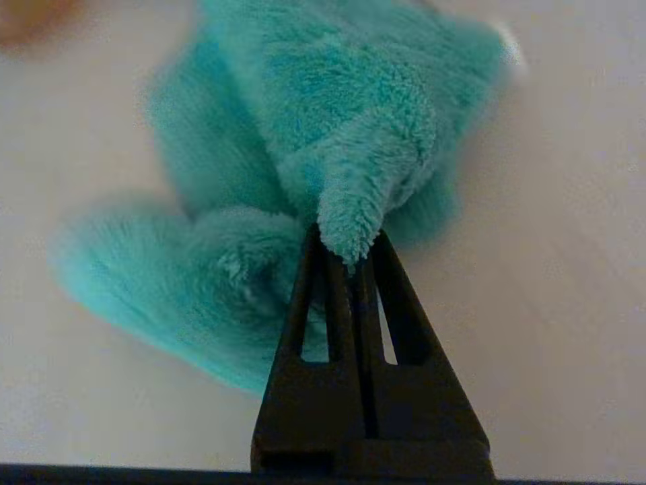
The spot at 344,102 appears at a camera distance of 15.5cm.
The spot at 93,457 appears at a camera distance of 16.2cm.
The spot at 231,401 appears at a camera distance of 16.9cm.
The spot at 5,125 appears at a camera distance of 24.5cm.
